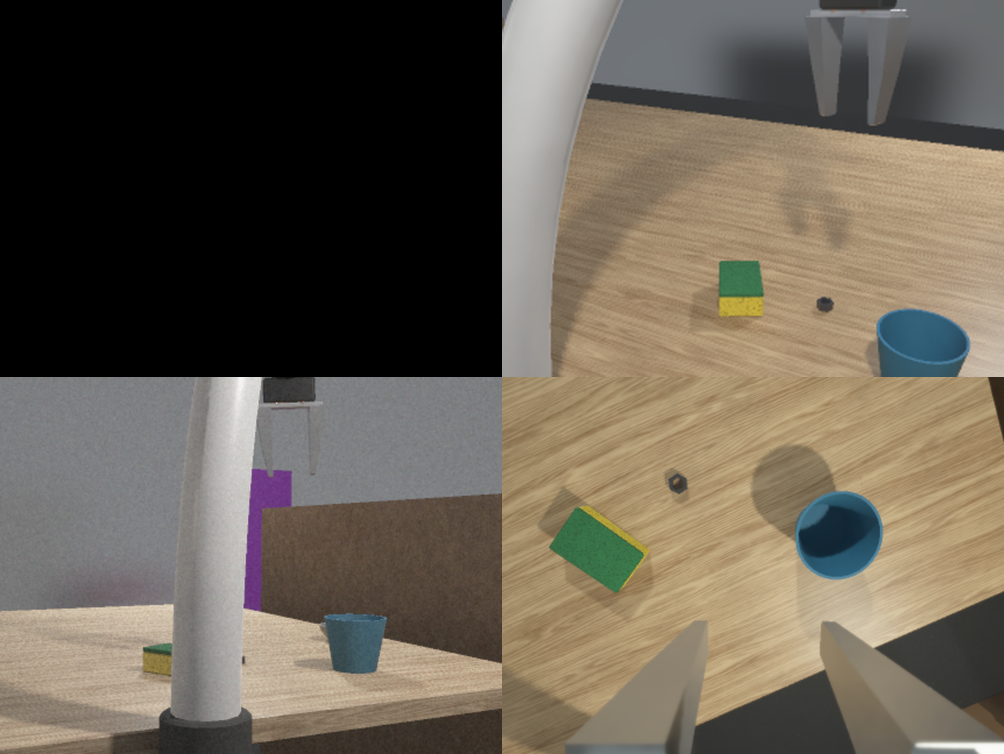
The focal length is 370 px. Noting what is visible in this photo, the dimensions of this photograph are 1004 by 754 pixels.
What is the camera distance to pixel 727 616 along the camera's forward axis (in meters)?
0.457

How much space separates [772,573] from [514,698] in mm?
367

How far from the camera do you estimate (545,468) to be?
406 millimetres

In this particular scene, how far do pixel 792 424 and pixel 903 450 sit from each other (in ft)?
0.436

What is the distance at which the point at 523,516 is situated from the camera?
41.5cm

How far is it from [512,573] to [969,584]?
0.561 m

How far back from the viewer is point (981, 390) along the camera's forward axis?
42.2 centimetres

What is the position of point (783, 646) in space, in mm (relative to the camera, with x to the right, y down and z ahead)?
(39, 106, 472)

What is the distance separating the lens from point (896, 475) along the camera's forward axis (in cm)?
43.5

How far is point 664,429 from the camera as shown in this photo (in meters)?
0.407

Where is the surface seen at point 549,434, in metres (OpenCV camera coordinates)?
(-0.219, -0.141, 0.399)

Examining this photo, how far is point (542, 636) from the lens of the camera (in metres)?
0.446

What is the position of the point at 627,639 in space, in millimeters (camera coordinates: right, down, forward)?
(-157, 94, 455)

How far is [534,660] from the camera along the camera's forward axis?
17.78 inches

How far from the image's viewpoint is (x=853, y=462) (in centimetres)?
42.9
